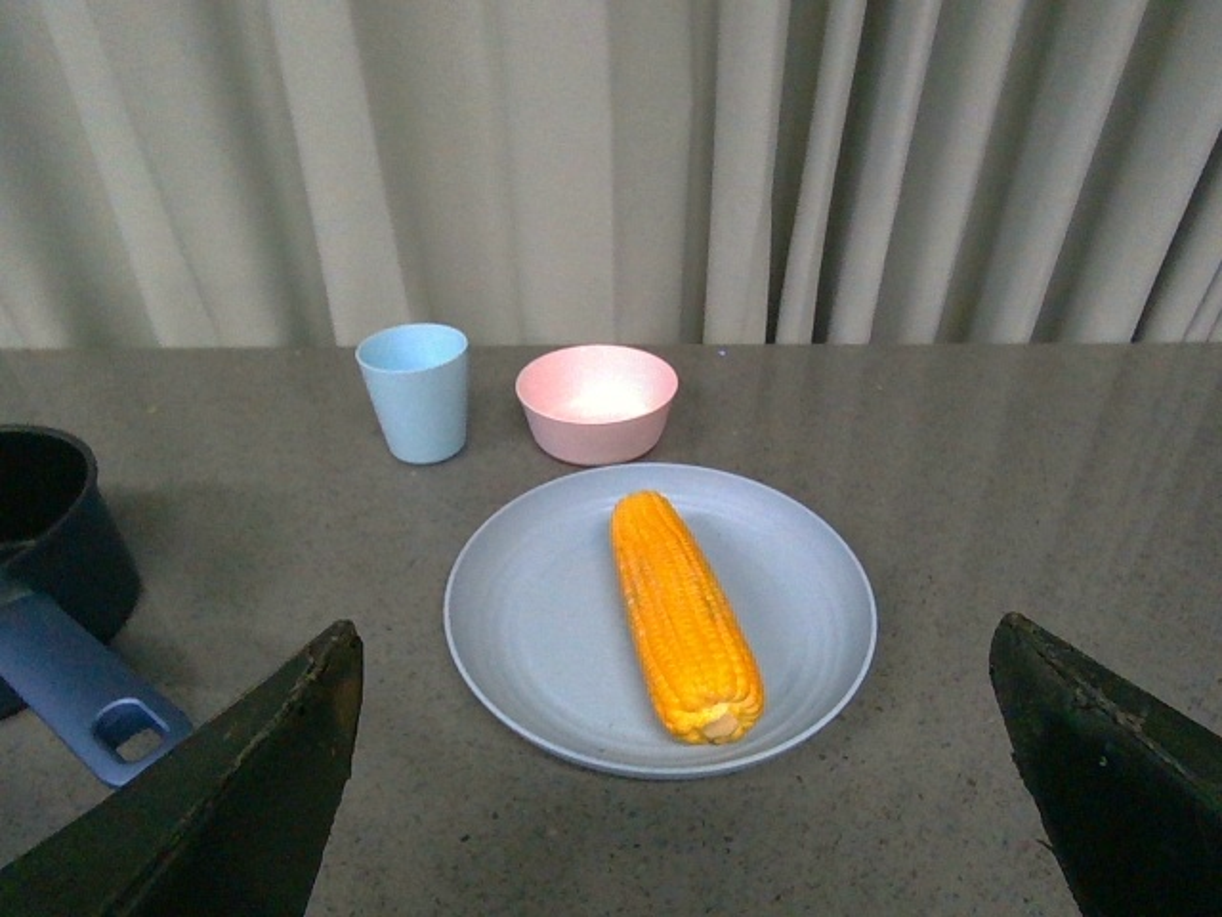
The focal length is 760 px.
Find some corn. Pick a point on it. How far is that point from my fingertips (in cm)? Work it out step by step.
Where the fingertips would meet: at (671, 638), depth ~ 10.0 cm
Corn: at (697, 663), depth ~ 33.2 cm
Forward = object depth - fingertip depth = 33.2 - 10.0 = 23.2 cm
Right of the fingertips ~ 3.0 cm
Down from the fingertips ~ 6.3 cm
Distance = sqrt(forward**2 + right**2 + down**2) = sqrt(23.2**2 + 3.0**2 + 6.3**2) = 24.2 cm
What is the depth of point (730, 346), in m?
0.706
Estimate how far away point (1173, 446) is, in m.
0.566
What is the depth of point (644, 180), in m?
0.638
